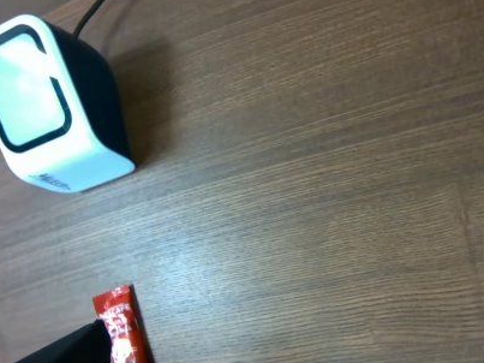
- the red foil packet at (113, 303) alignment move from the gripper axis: left: 0.161 m, down: 0.149 m
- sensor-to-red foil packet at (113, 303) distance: 0.337 m
